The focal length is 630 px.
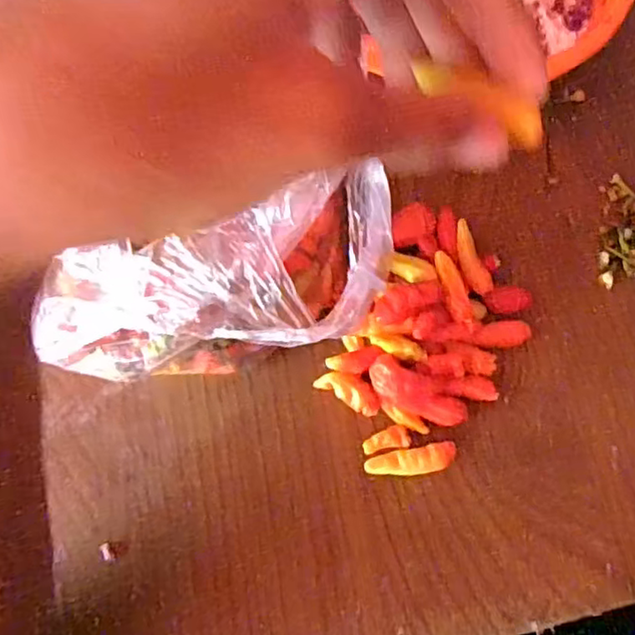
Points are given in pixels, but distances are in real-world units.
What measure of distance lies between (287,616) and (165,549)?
6.4 cm

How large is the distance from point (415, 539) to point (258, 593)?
7.6 cm

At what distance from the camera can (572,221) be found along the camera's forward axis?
0.340 m

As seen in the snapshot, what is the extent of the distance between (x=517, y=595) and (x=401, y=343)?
12.6 cm

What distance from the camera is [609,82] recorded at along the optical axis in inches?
13.98

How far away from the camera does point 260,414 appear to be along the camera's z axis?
0.339 m

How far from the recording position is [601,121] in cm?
35.2

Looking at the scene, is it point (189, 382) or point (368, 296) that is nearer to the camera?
point (368, 296)

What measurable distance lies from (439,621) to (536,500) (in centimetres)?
7.0

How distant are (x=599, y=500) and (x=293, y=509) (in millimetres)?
149

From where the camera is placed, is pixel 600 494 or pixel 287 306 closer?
pixel 287 306

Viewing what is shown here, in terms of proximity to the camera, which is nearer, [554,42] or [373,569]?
[373,569]

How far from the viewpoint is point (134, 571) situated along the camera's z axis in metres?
0.330

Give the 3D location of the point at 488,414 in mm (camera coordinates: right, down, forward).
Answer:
(89, 47, 324)

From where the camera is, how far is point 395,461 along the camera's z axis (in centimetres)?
31.8

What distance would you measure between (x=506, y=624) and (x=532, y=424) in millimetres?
89

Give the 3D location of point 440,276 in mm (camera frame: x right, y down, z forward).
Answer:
(64, -22, 315)

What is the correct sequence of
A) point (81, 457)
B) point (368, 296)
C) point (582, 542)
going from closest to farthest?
1. point (368, 296)
2. point (582, 542)
3. point (81, 457)

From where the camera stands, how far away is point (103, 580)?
329 mm

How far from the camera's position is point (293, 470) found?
33.1cm

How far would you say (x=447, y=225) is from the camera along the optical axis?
0.338 meters

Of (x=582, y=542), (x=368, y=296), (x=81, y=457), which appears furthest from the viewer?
(x=81, y=457)

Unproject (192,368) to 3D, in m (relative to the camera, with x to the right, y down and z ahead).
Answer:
(-0.057, 0.021, 0.319)
